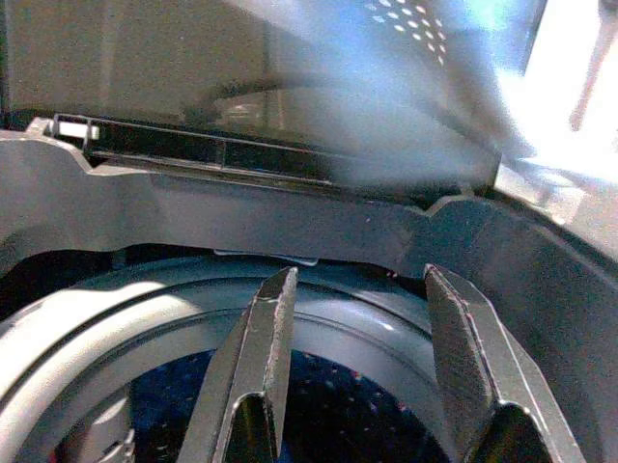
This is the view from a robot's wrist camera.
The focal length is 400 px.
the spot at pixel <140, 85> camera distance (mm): 309
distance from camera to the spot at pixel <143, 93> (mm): 312
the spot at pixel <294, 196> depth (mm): 334
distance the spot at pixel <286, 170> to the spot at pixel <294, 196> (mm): 25
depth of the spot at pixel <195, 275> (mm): 365
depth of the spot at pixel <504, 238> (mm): 336
